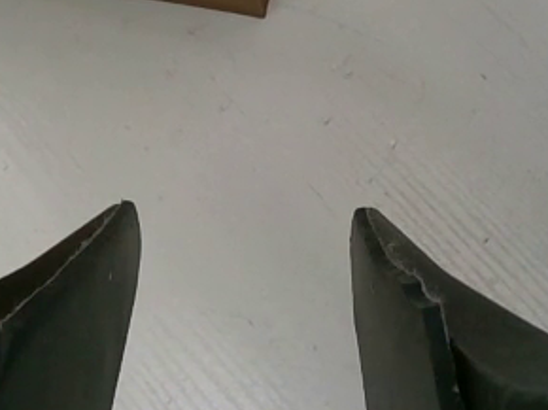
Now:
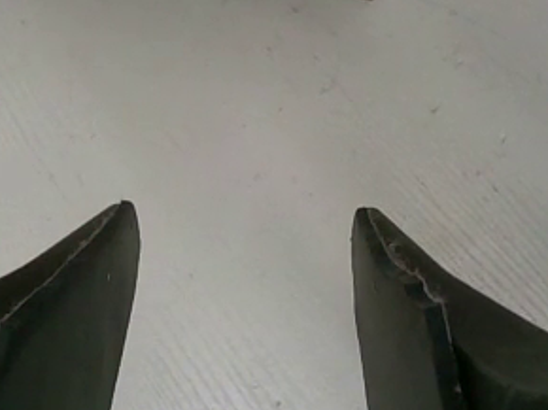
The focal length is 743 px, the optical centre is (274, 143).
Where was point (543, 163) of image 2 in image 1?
[432, 166]
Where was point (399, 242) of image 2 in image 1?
on the gripper
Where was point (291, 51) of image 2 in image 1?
[190, 74]
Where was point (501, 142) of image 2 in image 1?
[392, 148]
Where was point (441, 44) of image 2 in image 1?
[331, 57]
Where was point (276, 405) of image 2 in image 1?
out of view
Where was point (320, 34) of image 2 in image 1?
[216, 55]
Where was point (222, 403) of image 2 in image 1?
out of view
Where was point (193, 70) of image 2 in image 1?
[97, 98]
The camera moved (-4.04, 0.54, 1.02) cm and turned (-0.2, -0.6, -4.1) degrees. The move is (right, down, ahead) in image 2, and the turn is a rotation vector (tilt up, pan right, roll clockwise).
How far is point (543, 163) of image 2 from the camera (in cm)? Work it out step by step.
Same point in image 1: (432, 166)
Lens distortion: small
With the camera's turn undone = (432, 166) rotated by (0.2, 0.6, 4.1) degrees = (438, 175)
Shift in x = 438 - 543 = -105 px
Pixels from centre = 438 - 274 = 164 px
Depth = (focal length × move right - pixels from centre × move ahead) / shift = (743 × (-4.04) - 164 × 1.02) / (-105) = (-3001.72 - 167.28) / (-105) = -3169 / (-105) = 30.2 cm
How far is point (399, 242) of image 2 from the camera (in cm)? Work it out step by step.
Same point in image 1: it moves with the camera, so can't triangulate
Estimated depth ≈ 12.3 cm
